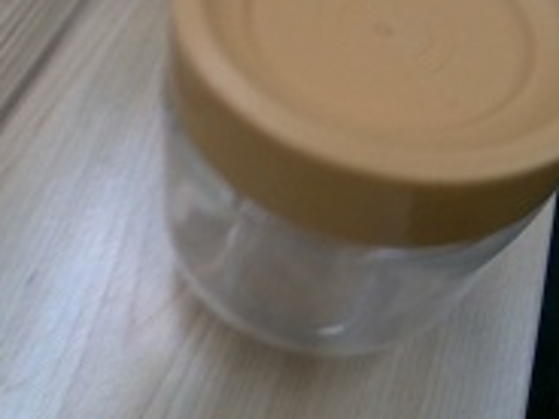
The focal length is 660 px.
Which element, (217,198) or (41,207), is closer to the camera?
(217,198)

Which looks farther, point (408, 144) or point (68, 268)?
point (68, 268)

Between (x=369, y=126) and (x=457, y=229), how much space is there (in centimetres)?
2.2

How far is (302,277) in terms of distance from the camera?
13.1 cm

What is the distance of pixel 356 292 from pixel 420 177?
41mm

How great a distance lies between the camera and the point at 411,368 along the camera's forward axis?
17.7 cm

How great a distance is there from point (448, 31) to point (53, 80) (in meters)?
0.139

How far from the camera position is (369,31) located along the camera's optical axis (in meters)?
0.123

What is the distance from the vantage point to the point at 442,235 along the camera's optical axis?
109 mm

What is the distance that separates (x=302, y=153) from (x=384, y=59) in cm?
3.1

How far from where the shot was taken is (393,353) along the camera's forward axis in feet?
0.586

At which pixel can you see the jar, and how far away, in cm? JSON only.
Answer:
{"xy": [372, 135], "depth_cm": 10.3}

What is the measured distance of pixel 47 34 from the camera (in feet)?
0.742

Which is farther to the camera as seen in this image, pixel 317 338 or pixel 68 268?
pixel 68 268

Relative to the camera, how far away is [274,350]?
0.174 meters

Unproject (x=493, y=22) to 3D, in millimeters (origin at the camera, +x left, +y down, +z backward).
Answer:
(-38, -34, -127)

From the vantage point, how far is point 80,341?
16.8cm

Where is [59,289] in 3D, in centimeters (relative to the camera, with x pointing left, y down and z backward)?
(6.1, 2.2, -17.4)
